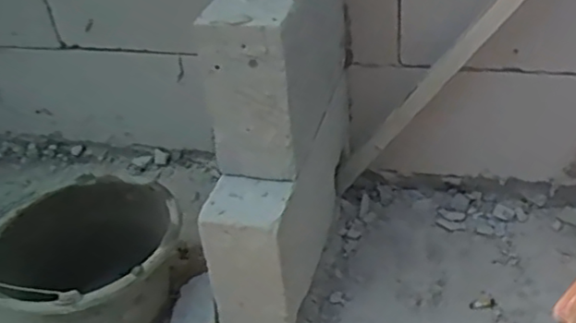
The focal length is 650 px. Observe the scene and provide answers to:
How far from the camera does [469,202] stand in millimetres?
1052

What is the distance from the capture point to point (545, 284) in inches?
36.06

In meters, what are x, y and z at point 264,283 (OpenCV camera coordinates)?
(-0.027, 0.142, 0.753)

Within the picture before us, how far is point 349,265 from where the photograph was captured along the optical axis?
970 mm

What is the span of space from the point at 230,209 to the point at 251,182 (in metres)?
0.047

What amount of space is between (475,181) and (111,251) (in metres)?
0.579

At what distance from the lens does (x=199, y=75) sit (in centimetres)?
110.5

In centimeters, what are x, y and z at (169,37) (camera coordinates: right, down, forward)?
(-21.5, -22.6, 119.8)

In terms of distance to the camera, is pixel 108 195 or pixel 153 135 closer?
pixel 108 195

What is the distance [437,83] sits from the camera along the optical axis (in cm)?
88.5

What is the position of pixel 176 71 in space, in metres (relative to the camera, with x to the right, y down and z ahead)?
(-0.185, -0.150, 1.091)

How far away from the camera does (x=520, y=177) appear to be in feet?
3.370

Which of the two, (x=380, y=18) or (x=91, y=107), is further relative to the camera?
(x=91, y=107)

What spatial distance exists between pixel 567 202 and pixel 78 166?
86.4 cm

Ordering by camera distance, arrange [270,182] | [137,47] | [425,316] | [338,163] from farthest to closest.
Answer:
[137,47] > [338,163] > [425,316] > [270,182]

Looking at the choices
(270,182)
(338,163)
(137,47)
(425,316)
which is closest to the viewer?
(270,182)

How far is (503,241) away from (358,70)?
34.2 centimetres

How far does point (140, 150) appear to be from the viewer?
3.940 ft

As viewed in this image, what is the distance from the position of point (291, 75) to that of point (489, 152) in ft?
1.529

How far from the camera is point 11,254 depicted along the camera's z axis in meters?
0.872

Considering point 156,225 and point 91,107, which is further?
point 91,107

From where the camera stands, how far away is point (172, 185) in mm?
1159

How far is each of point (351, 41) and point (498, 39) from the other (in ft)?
0.693
